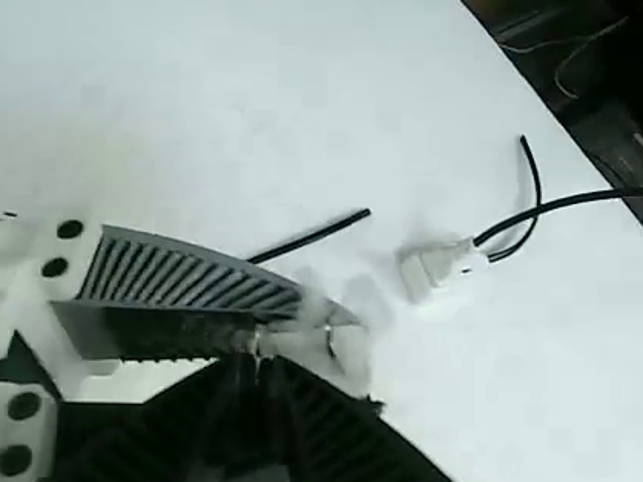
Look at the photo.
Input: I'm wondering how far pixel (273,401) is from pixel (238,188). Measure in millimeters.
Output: 333mm
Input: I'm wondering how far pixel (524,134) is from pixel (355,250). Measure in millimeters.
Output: 192mm
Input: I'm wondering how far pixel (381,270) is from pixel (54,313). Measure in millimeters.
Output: 317mm
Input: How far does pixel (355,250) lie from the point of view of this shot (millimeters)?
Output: 460mm
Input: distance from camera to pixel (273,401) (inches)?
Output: 4.8in
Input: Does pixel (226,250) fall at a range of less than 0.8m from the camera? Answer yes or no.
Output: Yes
